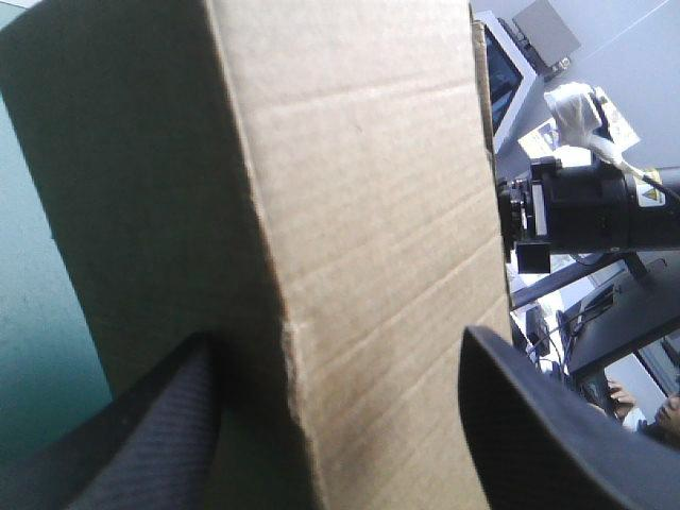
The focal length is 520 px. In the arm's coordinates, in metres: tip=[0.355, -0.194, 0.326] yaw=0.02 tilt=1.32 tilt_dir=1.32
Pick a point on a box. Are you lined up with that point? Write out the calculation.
Box: at (361, 159)
Going straight down, the gripper lands at: (342, 366)
Error right in the image ≈ -0.018 m, ignoring height (the point only appears right of the landing spot because of the viewpoint)
Error up in the image ≈ 0.037 m
Image right, in the arm's axes = (cos(yaw), sin(yaw)) = (cos(0.02), sin(0.02)) = (1.000, 0.020)
Image up, in the arm's axes = (-sin(yaw), cos(yaw)) = (-0.020, 1.000)
Move = error right × image right + error up × image up = -0.018 × (1.000, 0.020) + 0.037 × (-0.020, 1.000) = (-0.019, 0.037) m
Target = tip + move = (0.355, -0.194) + (-0.019, 0.037) = (0.336, -0.157) m
Distance to move = √((-0.019)² + 0.037²) = 0.042 m
Lined up (within 0.02 m)? 0.042 ≥ 0.02, so no
